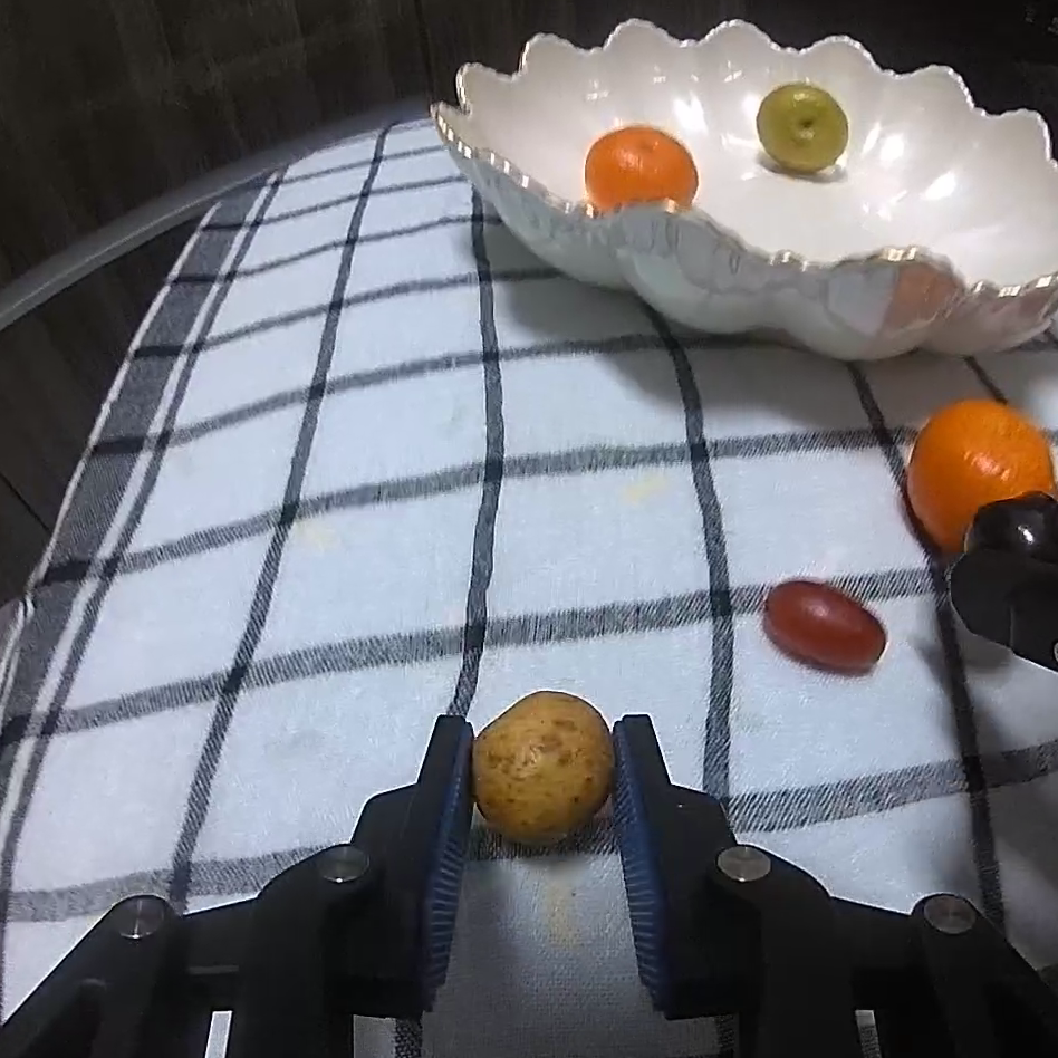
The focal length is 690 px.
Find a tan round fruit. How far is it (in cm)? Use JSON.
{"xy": [546, 751], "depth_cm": 10.4}
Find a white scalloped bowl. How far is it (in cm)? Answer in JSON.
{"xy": [949, 232], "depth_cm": 25.4}
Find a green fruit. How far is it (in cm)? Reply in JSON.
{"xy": [800, 122], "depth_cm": 26.3}
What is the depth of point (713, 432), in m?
0.200
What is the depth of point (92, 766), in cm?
14.5
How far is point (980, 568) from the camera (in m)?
0.120
